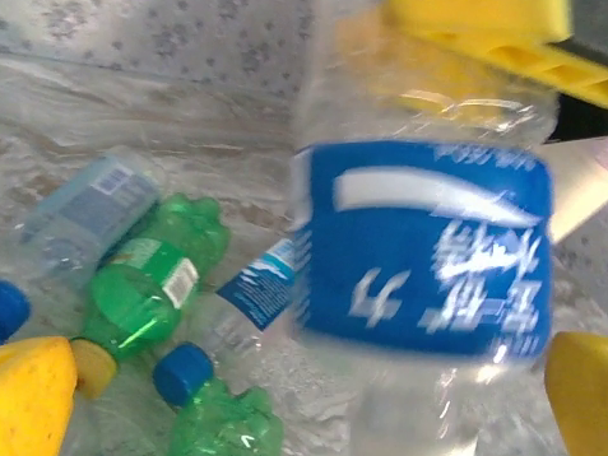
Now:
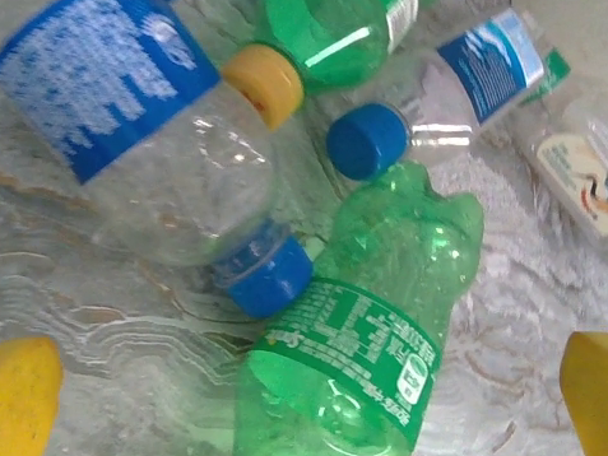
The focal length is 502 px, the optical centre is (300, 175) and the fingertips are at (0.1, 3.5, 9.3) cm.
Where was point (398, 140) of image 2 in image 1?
[199, 367]
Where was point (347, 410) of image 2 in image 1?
out of view
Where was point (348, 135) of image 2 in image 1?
[163, 376]
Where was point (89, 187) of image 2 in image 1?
out of view
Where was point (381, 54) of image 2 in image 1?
[171, 311]
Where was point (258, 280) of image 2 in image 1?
out of view
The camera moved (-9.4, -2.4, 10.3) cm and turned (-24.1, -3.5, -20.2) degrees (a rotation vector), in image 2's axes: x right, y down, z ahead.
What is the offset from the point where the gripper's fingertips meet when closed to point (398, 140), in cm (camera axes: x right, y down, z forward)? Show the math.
Match in image 1: (199, 367)
Lens distortion: small
With the camera's turn undone = (199, 367) rotated by (24.1, 3.5, 20.2) degrees = (214, 113)
Parallax in x = 214 - 398 = -184 px
Pixels from centre = 214 - 300 = -86 px
Depth = (focal length * move right - pixels from centre * move ahead) / parallax = (502 * (-9.4) - (-86) * 10.3) / (-184) = (-4718.8 - (-885.8)) / (-184) = -3833 / (-184) = 20.8 cm
Right of the camera = (x - centre x) * depth / focal length = (398 - 300) * 20.8 / 502 = 4.1 cm
Down from the camera = (y - centre y) * depth / focal length = (140 - 175) * 20.8 / 502 = -1.5 cm
Offset = (right, down, depth) - fingertips = (4.1, -1.5, 20.8) - (0.1, 3.5, 9.3) = (4.0, -5.0, 11.5) cm
Would closing now pinch that exact spot? no
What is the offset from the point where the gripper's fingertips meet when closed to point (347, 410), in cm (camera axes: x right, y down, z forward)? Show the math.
Match in image 1: out of view, so can't triangulate
Depth by eye ≈ 14.6 cm
Right of the camera = (x - centre x) * depth / focal length = (347 - 300) * 14.6 / 502 = 1.4 cm
Down from the camera = (y - centre y) * depth / focal length = (410 - 175) * 14.6 / 502 = 6.8 cm
Offset = (right, down, depth) - fingertips = (1.4, 6.8, 14.6) - (0.1, 3.5, 9.3) = (1.3, 3.3, 5.3) cm
Would closing now pinch that exact spot? no
